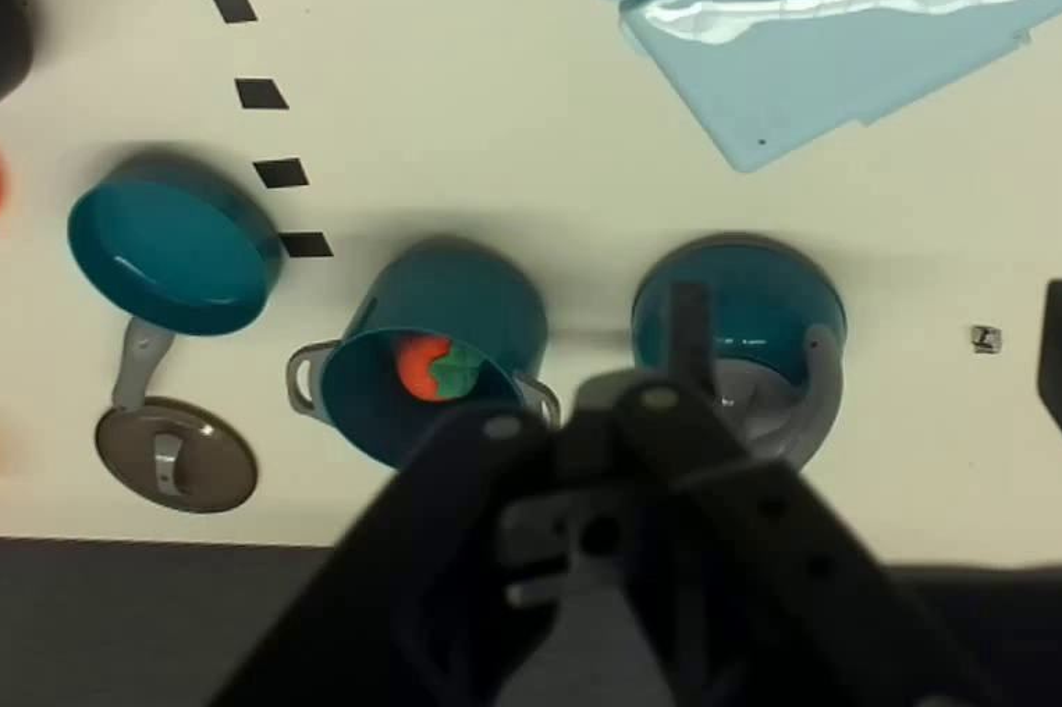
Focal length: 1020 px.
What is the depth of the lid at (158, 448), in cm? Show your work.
Real size ≈ 10.9 cm
Opposite edges: (96, 428), (254, 481)
Apparent size = sqrt((254 - 96)^2 + (481 - 428)^2) = 167 px
Depth = focal length * real size / apparent size = 1020 * 10.9 / 167 = 66.6 cm
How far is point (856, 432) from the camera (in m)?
0.650
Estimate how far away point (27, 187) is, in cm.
59.0
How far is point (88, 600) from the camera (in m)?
1.154
